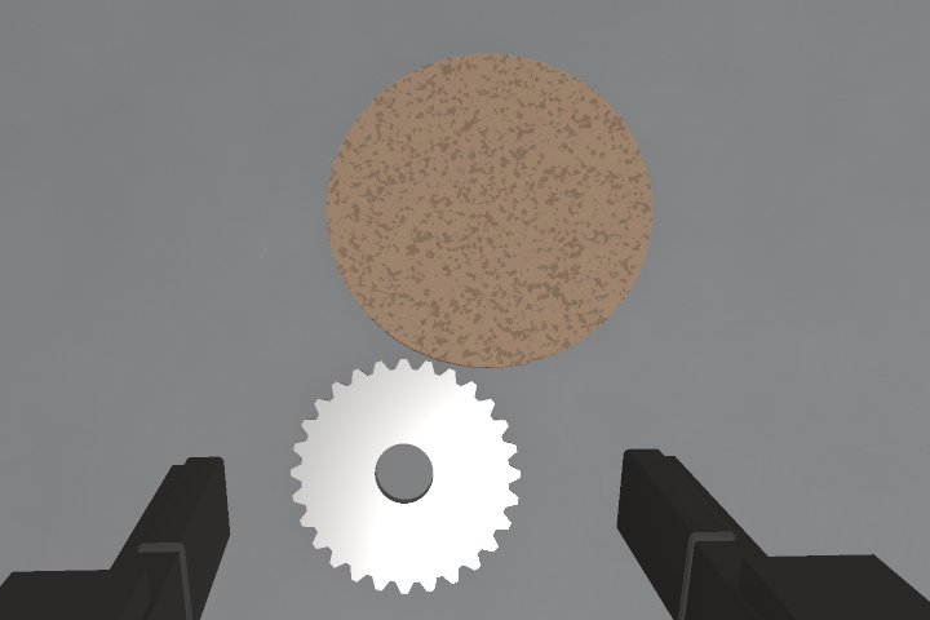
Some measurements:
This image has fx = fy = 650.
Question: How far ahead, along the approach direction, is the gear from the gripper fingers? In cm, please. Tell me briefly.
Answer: 1.6 centimetres from the fingertips.

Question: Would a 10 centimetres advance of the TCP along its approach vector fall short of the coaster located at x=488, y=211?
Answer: no

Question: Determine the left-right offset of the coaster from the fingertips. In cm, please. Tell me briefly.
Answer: For the coaster: 2.0 centimetres right.

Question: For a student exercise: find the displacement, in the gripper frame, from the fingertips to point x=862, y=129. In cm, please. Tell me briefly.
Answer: That's 12.2 centimetres right, 7.8 centimetres up and 5.3 centimetres forward.

